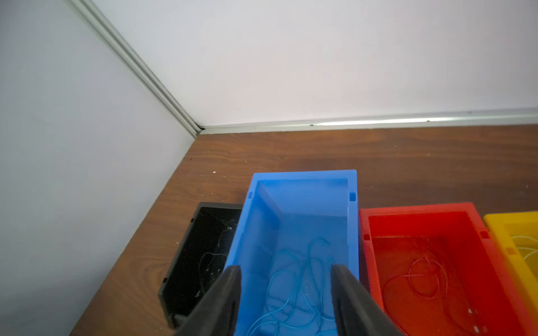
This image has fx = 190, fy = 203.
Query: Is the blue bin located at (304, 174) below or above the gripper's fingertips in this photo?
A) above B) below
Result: A
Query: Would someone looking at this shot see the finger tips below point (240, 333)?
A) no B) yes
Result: A
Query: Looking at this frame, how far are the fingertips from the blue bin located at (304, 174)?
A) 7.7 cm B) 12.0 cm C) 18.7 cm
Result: C
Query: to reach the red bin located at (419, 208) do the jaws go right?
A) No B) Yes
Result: B
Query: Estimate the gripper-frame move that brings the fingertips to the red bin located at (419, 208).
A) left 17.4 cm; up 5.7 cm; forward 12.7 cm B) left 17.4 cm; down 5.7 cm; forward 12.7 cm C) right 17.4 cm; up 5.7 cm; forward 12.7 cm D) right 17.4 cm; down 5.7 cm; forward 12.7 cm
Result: D
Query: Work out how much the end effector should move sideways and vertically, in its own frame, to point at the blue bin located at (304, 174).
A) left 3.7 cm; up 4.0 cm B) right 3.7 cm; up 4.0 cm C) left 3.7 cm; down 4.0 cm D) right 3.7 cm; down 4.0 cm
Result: D
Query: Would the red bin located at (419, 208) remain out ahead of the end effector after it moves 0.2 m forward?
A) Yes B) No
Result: B
